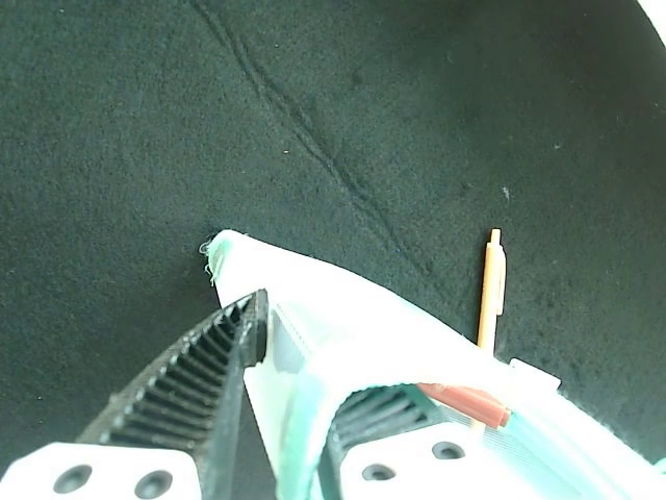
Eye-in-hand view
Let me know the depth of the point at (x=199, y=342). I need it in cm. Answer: 11.2 centimeters
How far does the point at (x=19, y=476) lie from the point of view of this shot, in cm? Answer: 7.1 centimeters
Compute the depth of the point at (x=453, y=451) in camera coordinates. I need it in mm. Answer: 83 millimeters
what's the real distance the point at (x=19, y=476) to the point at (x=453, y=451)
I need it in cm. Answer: 7.0 centimeters
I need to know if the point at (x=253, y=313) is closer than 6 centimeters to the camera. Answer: no
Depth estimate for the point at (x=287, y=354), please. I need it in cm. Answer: 12.2 centimeters
